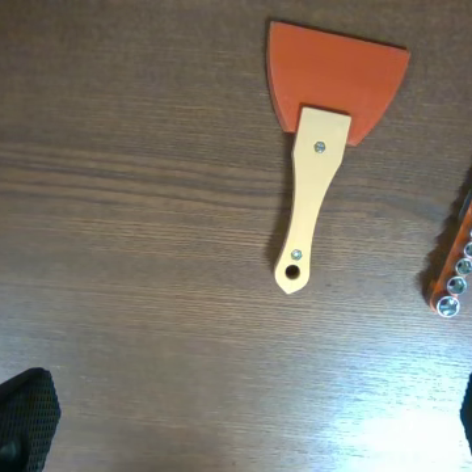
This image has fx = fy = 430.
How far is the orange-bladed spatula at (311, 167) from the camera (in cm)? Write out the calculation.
True size ~ 18.1 cm
Edges: (285, 291), (340, 36)
Size in the image = sqrt((340 - 285)**2 + (291 - 36)**2) = 261 px
Distance from the camera = focal length * true size / size in the image = 430 * 18.1 / 261 = 29.8 cm
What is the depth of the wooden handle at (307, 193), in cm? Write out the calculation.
True size ~ 12.7 cm
Edges: (285, 291), (327, 112)
Size in the image = sqrt((327 - 285)**2 + (291 - 112)**2) = 184 px
Distance from the camera = focal length * true size / size in the image = 430 * 12.7 / 184 = 29.7 cm
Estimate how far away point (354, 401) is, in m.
0.33
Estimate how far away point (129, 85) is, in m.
0.30
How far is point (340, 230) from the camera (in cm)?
31.5
